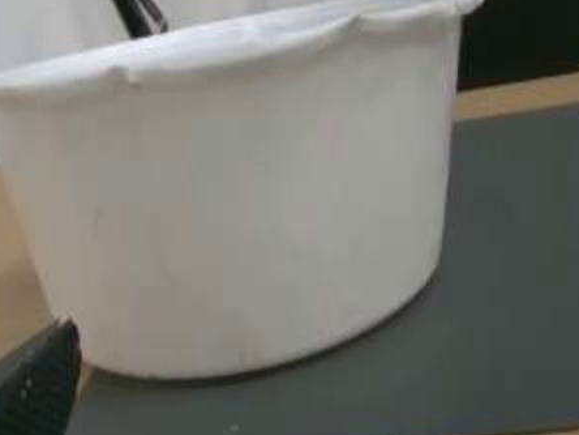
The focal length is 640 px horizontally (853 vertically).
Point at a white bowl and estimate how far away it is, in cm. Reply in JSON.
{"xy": [227, 187], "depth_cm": 21.7}
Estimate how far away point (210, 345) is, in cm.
23.8
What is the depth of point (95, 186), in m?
0.221
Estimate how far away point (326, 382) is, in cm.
23.2
